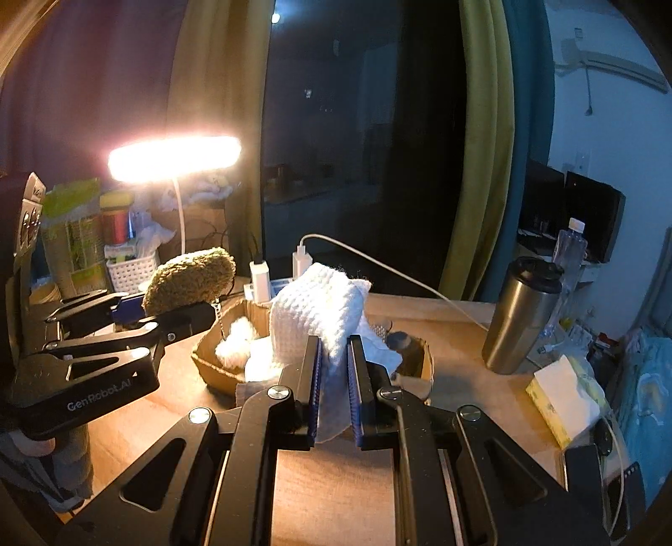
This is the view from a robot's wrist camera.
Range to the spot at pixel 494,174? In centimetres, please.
about 71.9 cm
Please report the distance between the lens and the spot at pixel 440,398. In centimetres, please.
about 28.8 cm
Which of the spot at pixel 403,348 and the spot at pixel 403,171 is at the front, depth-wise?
the spot at pixel 403,348
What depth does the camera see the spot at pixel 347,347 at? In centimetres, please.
about 11.2 cm
